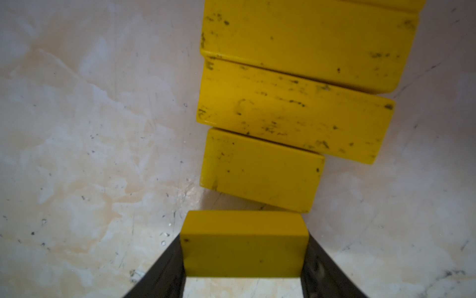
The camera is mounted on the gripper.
### What's the offset between my fingertips and the shortest yellow bar @ <260, 170>, per axis of my own frame (centimetres)?
1.0 cm to the right, 3.9 cm up, 1.0 cm forward

